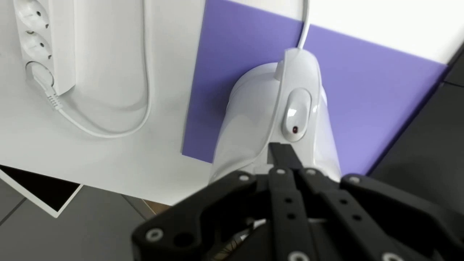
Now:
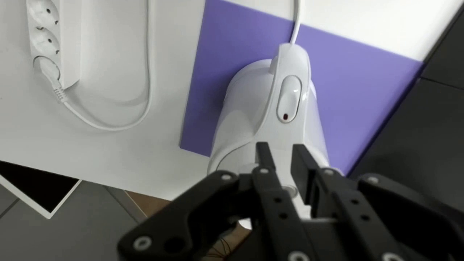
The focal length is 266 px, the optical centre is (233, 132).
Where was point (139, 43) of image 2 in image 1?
[135, 46]
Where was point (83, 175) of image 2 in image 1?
[84, 180]
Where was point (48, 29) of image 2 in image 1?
[38, 33]
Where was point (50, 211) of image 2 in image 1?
[56, 210]
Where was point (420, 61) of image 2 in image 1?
[444, 63]
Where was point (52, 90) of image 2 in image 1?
[46, 97]
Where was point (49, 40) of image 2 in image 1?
[41, 45]
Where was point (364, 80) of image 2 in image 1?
[379, 85]
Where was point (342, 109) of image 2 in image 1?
[355, 115]
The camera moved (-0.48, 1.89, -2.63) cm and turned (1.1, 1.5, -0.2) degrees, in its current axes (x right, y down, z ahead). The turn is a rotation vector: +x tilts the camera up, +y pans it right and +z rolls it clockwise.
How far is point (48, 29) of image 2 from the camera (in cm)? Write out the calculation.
Match in image 1: (38, 33)
Lens distortion: small
Corrected for the turn = (38, 33) rotated by (-1.1, -1.5, 0.2) degrees = (29, 36)
Shift in x = 29 − 48 = -19 px
Pixels from centre = 29 − 233 = -204 px
Depth = (focal length × move right − pixels from centre × move ahead) ÷ shift = (266 × (-0.48) − (-204) × (-2.63)) ÷ (-19) = (-127.68 − 536.52) ÷ (-19) = -664.2 ÷ (-19) = 35.0 cm
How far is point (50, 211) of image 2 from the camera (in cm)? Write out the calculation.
Match in image 1: (56, 210)
Lens distortion: small
Corrected for the turn = (56, 210) rotated by (-1.1, -1.5, 0.2) degrees = (44, 216)
Shift in x = 44 − 50 = -6 px, too small to triangulate
Estimated depth ≈ 103.2 cm
